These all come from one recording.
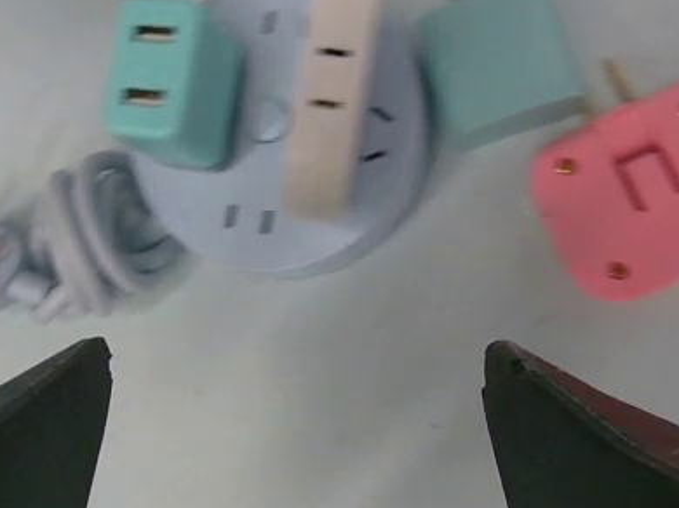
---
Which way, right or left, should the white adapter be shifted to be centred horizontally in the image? right
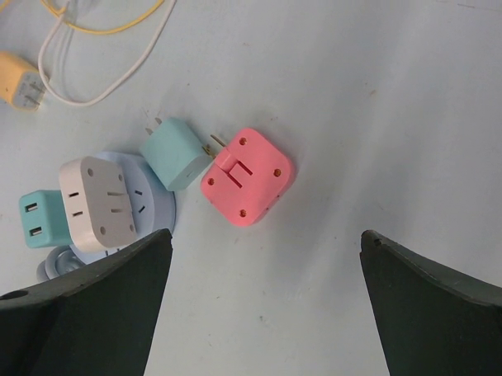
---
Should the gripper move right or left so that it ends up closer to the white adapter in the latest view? left
